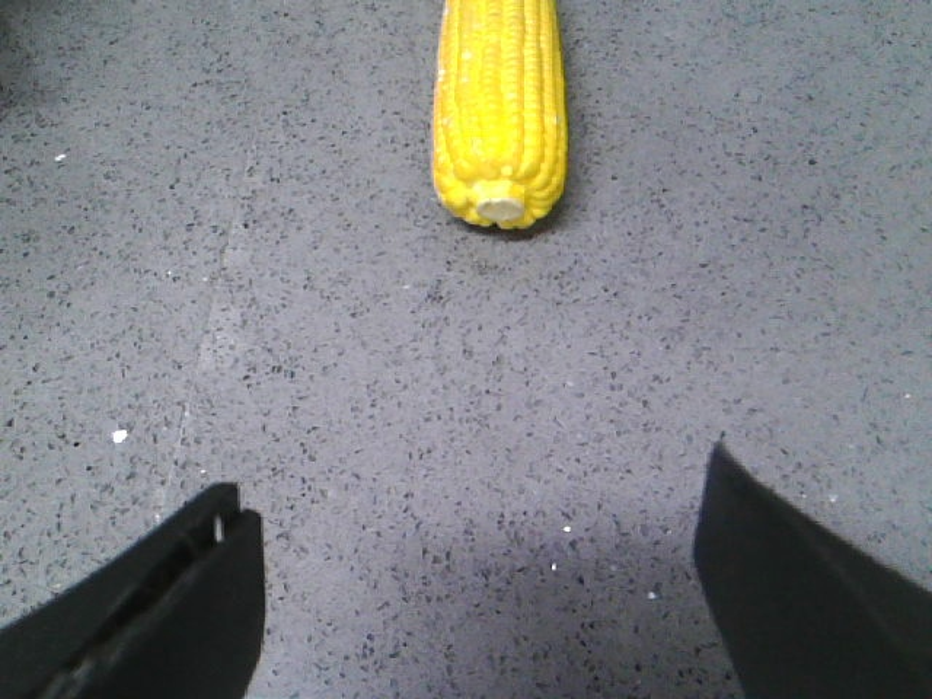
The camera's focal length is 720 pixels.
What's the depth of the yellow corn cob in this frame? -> ~26 cm.
